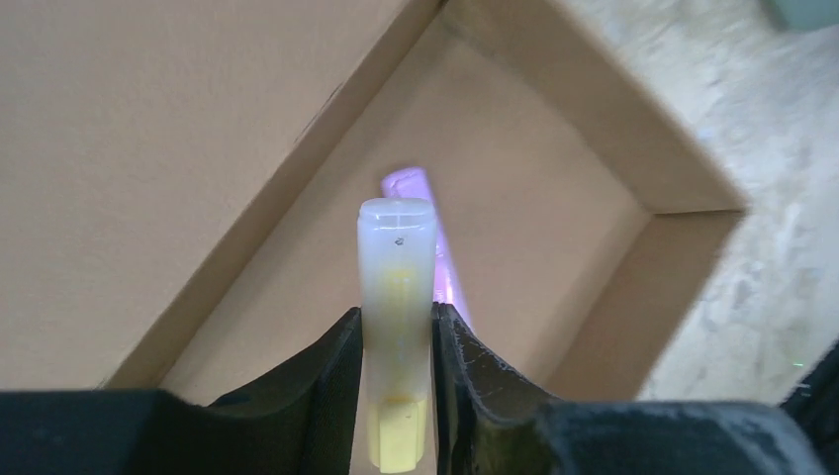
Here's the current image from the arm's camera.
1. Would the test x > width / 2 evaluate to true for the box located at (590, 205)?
yes
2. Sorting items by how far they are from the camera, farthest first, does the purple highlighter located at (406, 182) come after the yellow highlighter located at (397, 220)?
no
